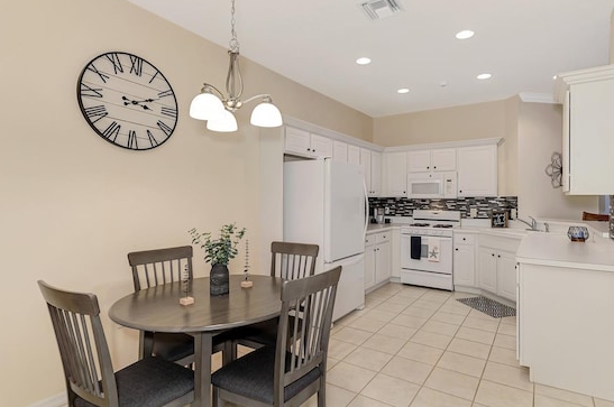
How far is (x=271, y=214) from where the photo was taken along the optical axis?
361 cm

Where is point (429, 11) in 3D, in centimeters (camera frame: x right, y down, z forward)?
(94, -147, 261)

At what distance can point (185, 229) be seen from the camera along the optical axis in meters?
3.00

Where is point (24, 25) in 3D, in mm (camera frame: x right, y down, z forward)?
(-1666, -1058, 2155)

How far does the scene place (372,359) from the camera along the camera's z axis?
292 cm

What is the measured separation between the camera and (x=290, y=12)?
271 centimetres

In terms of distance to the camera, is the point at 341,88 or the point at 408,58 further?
the point at 341,88

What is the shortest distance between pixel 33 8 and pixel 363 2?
2.11 m

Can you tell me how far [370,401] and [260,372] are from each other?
97 centimetres

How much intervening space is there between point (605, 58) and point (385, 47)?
225 centimetres

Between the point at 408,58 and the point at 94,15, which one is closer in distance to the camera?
the point at 94,15

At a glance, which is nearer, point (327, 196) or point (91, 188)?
point (91, 188)

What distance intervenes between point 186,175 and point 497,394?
2848 millimetres

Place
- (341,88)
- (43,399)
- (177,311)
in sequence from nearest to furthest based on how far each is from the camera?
1. (177,311)
2. (43,399)
3. (341,88)

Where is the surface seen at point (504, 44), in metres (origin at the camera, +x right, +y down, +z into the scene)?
(1.84, -1.48, 3.13)

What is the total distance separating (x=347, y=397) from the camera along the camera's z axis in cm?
238

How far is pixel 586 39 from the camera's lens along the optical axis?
2.98m

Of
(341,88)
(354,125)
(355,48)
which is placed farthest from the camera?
(354,125)

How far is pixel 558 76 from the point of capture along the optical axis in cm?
238

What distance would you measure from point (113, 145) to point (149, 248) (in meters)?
0.80

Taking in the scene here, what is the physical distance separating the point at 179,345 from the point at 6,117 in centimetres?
165

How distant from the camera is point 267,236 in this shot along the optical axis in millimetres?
3612

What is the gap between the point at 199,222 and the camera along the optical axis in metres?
3.10
